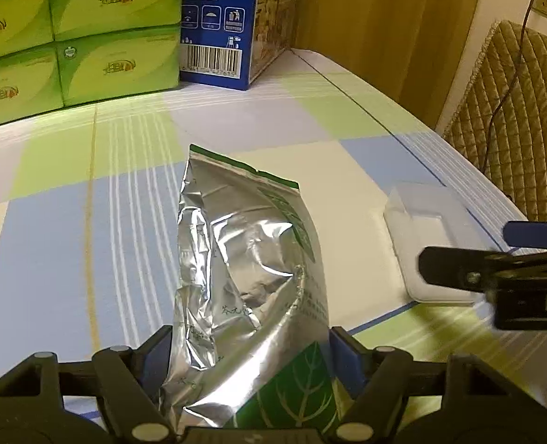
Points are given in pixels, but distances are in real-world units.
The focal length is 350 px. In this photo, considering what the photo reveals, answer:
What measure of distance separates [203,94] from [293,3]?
0.881 feet

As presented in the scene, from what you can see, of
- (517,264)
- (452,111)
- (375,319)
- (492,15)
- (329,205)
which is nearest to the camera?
(517,264)

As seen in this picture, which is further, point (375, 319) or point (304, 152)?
point (304, 152)

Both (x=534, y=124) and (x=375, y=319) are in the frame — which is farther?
(x=534, y=124)

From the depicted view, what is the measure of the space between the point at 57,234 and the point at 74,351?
85 mm

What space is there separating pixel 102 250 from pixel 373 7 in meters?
0.61

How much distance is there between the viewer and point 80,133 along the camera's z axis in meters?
0.28

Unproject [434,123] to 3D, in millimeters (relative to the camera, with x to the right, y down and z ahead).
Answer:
(430, -269, 838)

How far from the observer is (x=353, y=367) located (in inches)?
4.11

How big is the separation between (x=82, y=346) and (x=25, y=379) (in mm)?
85

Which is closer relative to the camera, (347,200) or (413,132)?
(347,200)

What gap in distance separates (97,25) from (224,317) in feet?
1.01

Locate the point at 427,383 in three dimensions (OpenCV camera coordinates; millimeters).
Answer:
(42, 42, 79)

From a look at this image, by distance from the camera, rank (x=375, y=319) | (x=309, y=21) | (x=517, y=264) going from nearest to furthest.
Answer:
(x=517, y=264) < (x=375, y=319) < (x=309, y=21)

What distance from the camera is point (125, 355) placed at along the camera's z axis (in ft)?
0.30

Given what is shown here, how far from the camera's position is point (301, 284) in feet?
0.43

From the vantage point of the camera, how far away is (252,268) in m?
0.13

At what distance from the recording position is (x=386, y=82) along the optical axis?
67.6 centimetres

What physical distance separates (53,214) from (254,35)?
0.893 ft

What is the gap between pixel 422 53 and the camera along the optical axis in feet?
2.17

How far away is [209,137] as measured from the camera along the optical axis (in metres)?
0.29

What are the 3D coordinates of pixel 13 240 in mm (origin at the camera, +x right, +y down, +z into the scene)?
(-169, 9, 181)

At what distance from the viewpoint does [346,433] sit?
5.7cm
